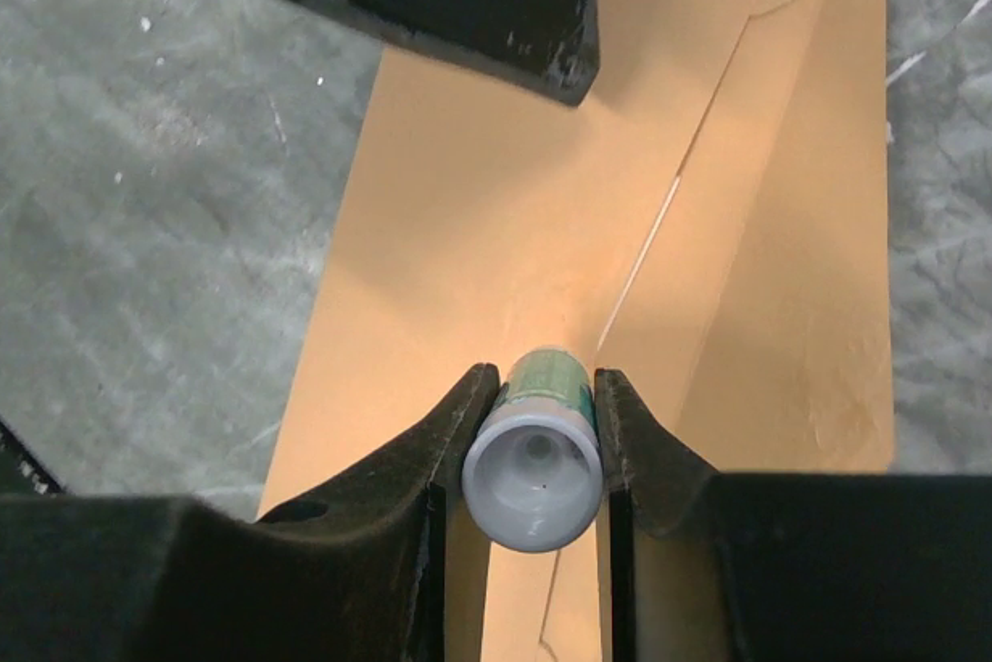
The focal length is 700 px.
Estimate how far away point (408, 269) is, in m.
0.202
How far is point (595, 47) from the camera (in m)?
0.158
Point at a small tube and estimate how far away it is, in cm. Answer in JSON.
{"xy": [533, 467], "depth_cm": 11.5}
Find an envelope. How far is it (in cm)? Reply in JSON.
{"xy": [643, 227], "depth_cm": 19.7}
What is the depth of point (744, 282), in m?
0.197
